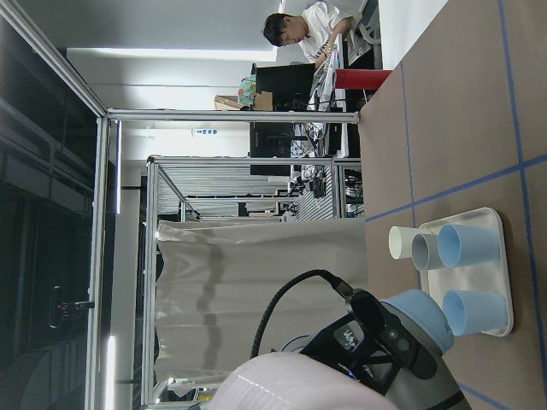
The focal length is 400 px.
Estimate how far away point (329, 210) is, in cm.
209.8
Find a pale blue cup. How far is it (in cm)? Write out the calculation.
Pixel: (466, 245)
Endpoints: (467, 225), (469, 265)
Size in pixels = sqrt((469 - 467)^2 + (265 - 225)^2) = 40 px
Real size: about 6.6 cm
Distance = focal length * real size / size in pixels = 400 * 6.6 / 40 = 66.0 cm
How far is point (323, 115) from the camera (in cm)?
143.7
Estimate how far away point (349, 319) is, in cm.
40.2
